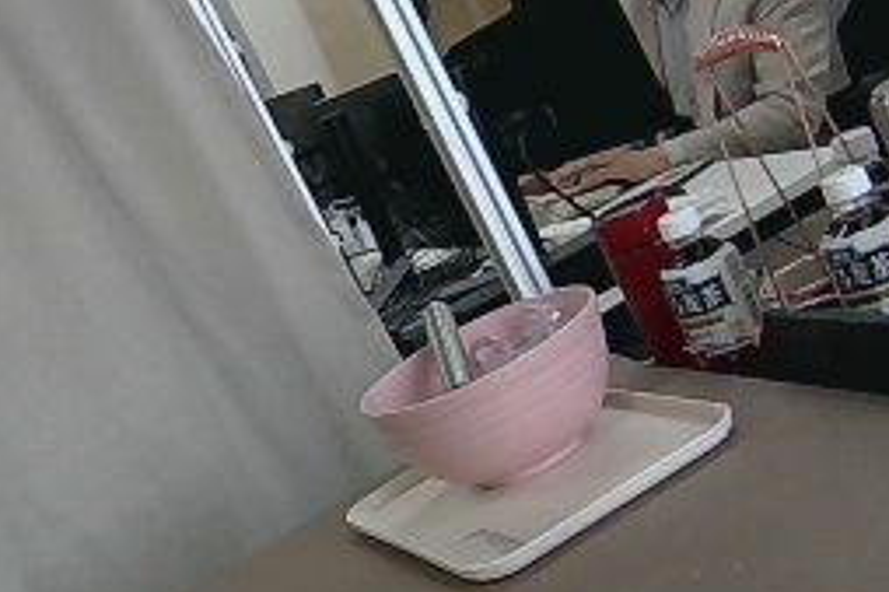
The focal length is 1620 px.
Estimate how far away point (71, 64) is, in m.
1.930
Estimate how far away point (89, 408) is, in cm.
195.2
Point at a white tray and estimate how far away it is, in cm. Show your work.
Pixel: (474, 530)
Edge pixels: (399, 545), (728, 417)
Size in pixels = √((728 - 399)² + (545 - 417)²) = 353 px
Real size ≈ 25.8 cm
Depth = focal length · real size / size in pixels = 1620 · 25.8 / 353 = 118.4 cm
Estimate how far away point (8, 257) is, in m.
1.936
